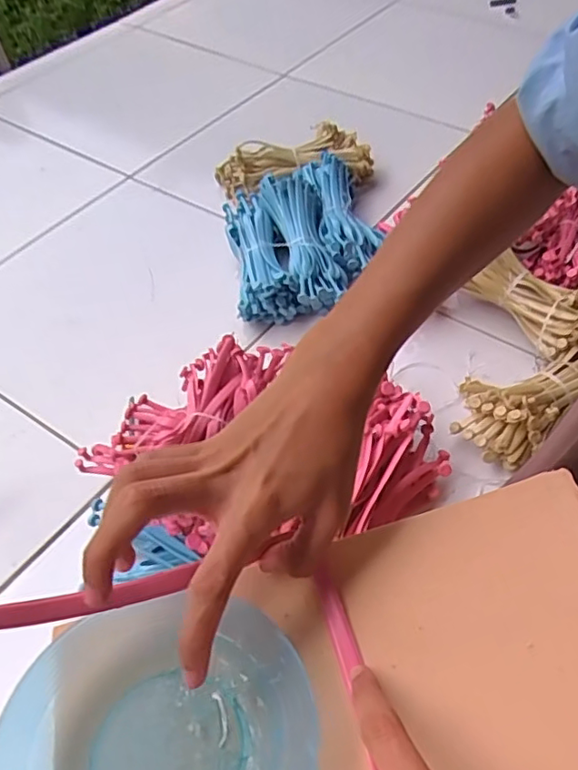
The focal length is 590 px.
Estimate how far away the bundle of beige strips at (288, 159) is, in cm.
87.4
